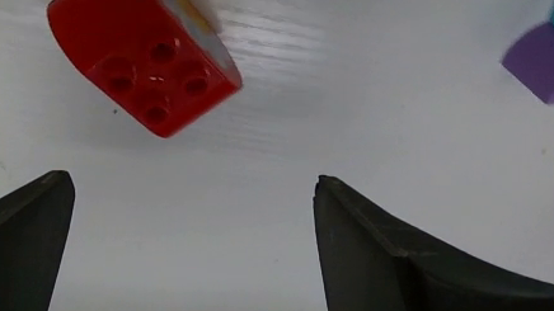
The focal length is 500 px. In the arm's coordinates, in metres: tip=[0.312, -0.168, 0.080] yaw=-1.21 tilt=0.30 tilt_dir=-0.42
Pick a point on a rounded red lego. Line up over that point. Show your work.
Rounded red lego: at (142, 47)
Spot straight below the gripper: (173, 131)
Gap right in the picture ≈ -0.008 m
Gap up in the picture ≈ 0.034 m
Picture right, in the arm's axes = (cos(yaw), sin(yaw)) = (cos(-1.21), sin(-1.21)) = (0.353, -0.936)
Picture up, in the arm's axes = (-sin(yaw), cos(yaw)) = (0.936, 0.353)
Move = gap right × picture right + gap up × picture up = -0.008 × (0.353, -0.936) + 0.034 × (0.936, 0.353) = (0.029, 0.019) m
Target = tip + move = (0.312, -0.168) + (0.029, 0.019) = (0.341, -0.149) m
Length of the move = √(0.029² + 0.019²) = 0.035 m
Lined up already (within 0.02 m)? 0.035 ≥ 0.02, so no
